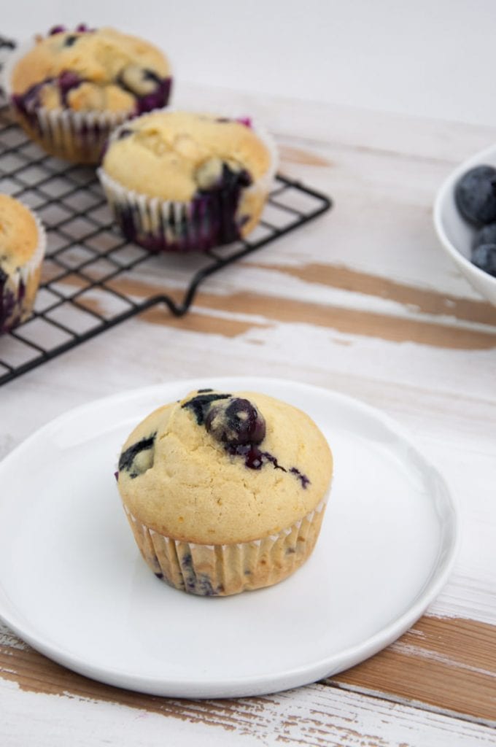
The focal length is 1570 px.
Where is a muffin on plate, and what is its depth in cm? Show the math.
Location: (225, 491)
Edges: (128, 519), (332, 459)
Span in the image = √((332 - 128)² + (519 - 459)²) = 213 px
Physical span ≈ 7.0 cm
Depth = focal length × physical span / span in the image = 1570 × 7.0 / 213 = 51.6 cm
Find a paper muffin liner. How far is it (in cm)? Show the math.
Location: (227, 557)
Edges: (147, 563), (313, 548)
Span in the image = √((313 - 147)² + (563 - 548)²) = 167 px
Physical span ≈ 5.5 cm
Depth = focal length × physical span / span in the image = 1570 × 5.5 / 167 = 51.7 cm
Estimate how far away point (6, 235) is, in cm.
63.3
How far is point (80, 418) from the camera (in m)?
0.594
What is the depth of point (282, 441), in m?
0.528
